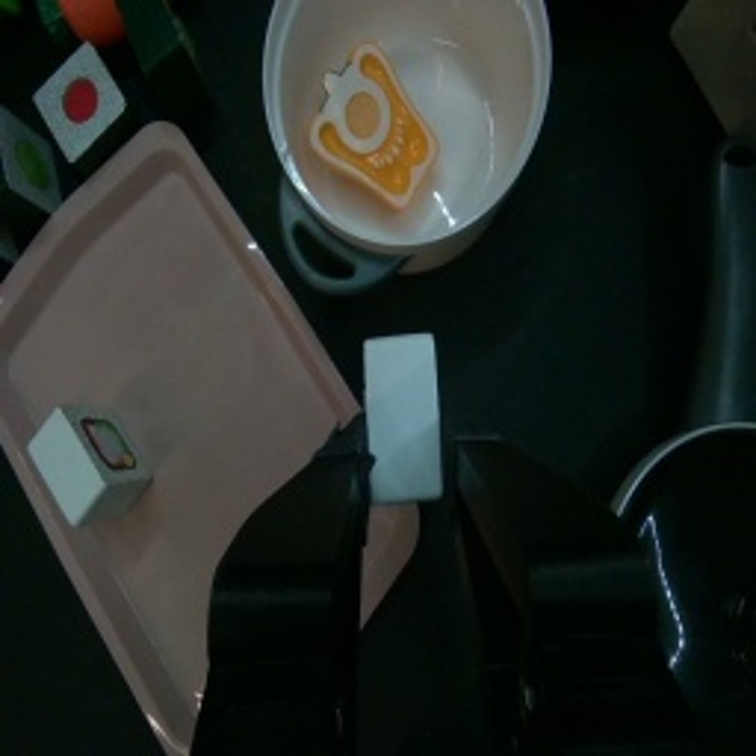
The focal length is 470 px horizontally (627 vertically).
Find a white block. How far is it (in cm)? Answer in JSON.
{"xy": [403, 423], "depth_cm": 12.5}
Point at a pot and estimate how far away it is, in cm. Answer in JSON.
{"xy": [704, 577], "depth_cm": 20.8}
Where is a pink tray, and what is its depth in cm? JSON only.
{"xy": [149, 388], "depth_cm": 24.8}
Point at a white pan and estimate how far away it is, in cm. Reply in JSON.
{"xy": [482, 155], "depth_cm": 22.9}
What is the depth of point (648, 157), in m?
0.239
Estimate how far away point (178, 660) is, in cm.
23.2
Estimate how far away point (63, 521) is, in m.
0.240
